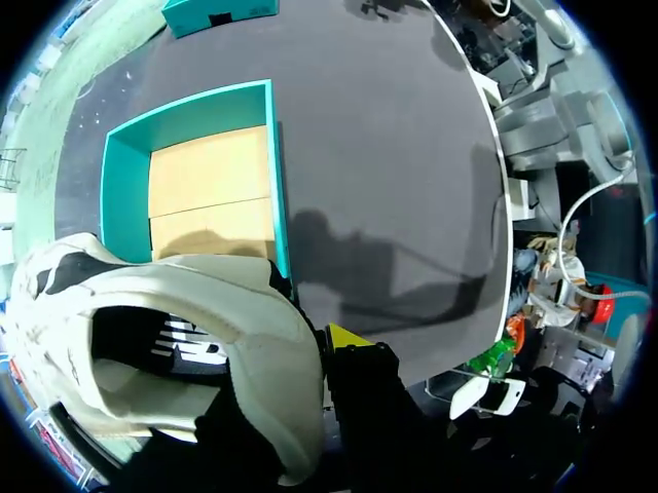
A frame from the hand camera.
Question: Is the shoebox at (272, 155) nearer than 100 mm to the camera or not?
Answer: No

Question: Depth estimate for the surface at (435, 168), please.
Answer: 41.5 cm

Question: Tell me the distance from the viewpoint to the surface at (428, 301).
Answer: 43.7 cm

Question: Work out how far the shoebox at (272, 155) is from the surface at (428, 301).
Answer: 42.9 cm

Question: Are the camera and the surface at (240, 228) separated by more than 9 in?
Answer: Yes

